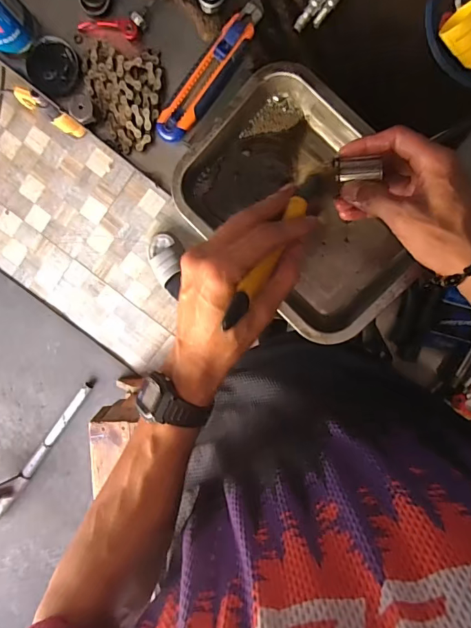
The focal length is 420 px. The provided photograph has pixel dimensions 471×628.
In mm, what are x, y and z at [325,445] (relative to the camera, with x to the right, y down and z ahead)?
(68, 100, 314)

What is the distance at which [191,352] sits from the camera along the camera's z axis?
32.8 centimetres

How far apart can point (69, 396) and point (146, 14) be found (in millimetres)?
1284

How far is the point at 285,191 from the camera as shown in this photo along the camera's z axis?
35.2cm

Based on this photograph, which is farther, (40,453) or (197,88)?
(40,453)

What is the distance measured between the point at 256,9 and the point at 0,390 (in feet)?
4.883

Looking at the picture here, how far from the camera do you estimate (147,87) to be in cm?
45.5

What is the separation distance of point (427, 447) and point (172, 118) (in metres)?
0.400

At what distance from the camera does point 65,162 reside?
1.361 metres

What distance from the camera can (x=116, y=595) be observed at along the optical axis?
31.4 centimetres

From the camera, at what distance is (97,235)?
140.0 cm

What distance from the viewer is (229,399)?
1.625ft

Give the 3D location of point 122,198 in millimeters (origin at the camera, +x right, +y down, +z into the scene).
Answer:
(-361, -366, 1363)

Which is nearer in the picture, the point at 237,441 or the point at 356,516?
the point at 356,516

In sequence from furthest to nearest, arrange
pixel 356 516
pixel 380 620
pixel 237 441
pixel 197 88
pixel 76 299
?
pixel 76 299, pixel 197 88, pixel 237 441, pixel 356 516, pixel 380 620

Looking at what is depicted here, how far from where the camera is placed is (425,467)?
28.1 cm

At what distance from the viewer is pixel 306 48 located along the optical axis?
0.451 m

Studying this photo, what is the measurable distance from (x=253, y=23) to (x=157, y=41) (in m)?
0.107

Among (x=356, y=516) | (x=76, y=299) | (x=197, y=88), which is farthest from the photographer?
(x=76, y=299)

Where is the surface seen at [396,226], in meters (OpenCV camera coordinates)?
(0.128, -0.068, 0.337)

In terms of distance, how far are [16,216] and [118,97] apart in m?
1.127

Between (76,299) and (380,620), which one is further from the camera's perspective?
(76,299)

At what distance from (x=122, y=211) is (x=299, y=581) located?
4.311 ft
